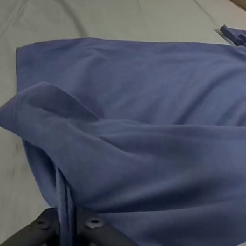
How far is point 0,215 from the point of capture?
5.80 inches

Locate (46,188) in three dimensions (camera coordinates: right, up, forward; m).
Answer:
(-0.060, -0.054, 0.166)

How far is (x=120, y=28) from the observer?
1.297 ft

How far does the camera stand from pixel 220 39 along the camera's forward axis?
47.0 cm

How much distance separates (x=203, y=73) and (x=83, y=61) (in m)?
0.178

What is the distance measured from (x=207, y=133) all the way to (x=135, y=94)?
0.300ft

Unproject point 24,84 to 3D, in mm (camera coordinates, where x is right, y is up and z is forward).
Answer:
(-118, 48, 246)

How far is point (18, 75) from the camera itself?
0.255m

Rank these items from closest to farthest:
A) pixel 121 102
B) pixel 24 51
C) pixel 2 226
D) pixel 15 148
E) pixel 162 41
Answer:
1. pixel 2 226
2. pixel 15 148
3. pixel 121 102
4. pixel 24 51
5. pixel 162 41

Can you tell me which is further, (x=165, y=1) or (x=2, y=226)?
(x=165, y=1)

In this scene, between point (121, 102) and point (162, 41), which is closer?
point (121, 102)

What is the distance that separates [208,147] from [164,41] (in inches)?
9.96

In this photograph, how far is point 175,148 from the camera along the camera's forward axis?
0.634 ft

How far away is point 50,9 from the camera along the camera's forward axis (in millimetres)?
409

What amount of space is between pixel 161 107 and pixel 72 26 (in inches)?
9.32

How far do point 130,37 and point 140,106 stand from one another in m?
0.188

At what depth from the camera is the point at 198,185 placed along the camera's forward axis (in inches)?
6.87

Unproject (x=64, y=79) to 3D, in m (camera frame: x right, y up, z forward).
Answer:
(-0.069, 0.053, 0.253)

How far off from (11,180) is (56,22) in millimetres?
313

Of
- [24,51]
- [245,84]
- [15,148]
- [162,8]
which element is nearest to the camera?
[15,148]

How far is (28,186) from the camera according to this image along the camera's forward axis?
6.71 inches

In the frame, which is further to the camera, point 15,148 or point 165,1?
point 165,1

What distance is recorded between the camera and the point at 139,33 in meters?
0.395
